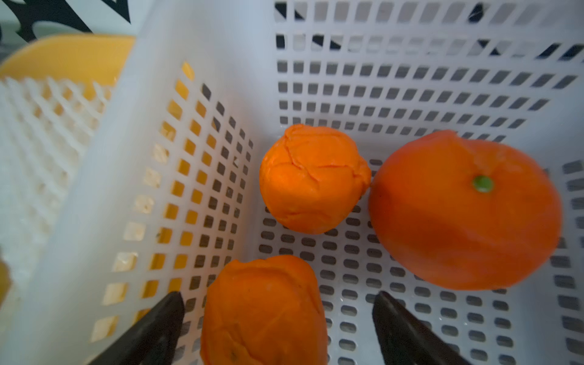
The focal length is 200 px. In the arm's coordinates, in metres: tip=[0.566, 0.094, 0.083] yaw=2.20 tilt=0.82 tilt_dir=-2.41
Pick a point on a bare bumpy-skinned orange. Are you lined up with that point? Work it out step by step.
Bare bumpy-skinned orange: at (315, 172)
Going straight down, the gripper lands at: (282, 300)
Gap right in the picture ≈ 0.018 m
Gap up in the picture ≈ 0.056 m
Picture right, in the arm's axes = (cos(yaw), sin(yaw)) = (cos(2.20), sin(2.20)) = (-0.589, 0.808)
Picture up, in the arm's axes = (-sin(yaw), cos(yaw)) = (-0.808, -0.589)
Move = gap right * picture right + gap up * picture up = 0.018 * (-0.589, 0.808) + 0.056 * (-0.808, -0.589) = (-0.056, -0.018) m
Goal = tip + move = (0.566, 0.094) + (-0.056, -0.018) = (0.510, 0.076) m
Length of the move = sqrt((-0.056)^2 + (-0.018)^2) = 0.059 m
Lined up (within 0.02 m)? 0.059 >= 0.02, so no
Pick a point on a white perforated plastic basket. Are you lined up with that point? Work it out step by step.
White perforated plastic basket: at (390, 71)
Going straight down, the gripper lands at: (282, 300)
Gap right in the picture ≈ 0.066 m
Gap up in the picture ≈ 0.118 m
Picture right, in the arm's axes = (cos(yaw), sin(yaw)) = (cos(2.20), sin(2.20)) = (-0.589, 0.808)
Picture up, in the arm's axes = (-sin(yaw), cos(yaw)) = (-0.808, -0.589)
Move = gap right * picture right + gap up * picture up = 0.066 * (-0.589, 0.808) + 0.118 * (-0.808, -0.589) = (-0.134, -0.016) m
Goal = tip + move = (0.566, 0.094) + (-0.134, -0.016) = (0.432, 0.078) m
Length of the move = sqrt((-0.134)^2 + (-0.016)^2) = 0.135 m
Lined up (within 0.02 m)? 0.135 >= 0.02, so no
